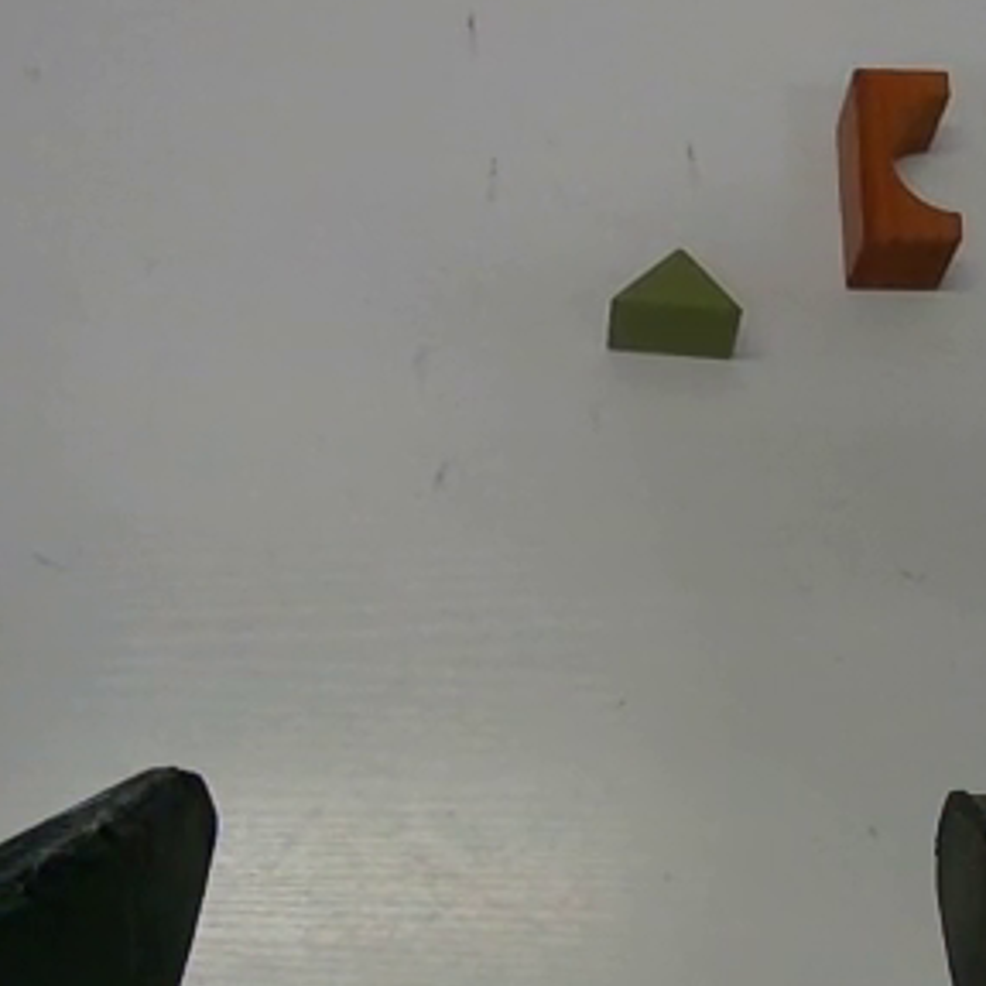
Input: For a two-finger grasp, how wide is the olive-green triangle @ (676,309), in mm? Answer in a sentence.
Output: The true width of the olive-green triangle @ (676,309) is 37 mm.
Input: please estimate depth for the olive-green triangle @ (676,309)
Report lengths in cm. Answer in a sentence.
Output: The z-distance from the camera to the olive-green triangle @ (676,309) is 39.0 cm.
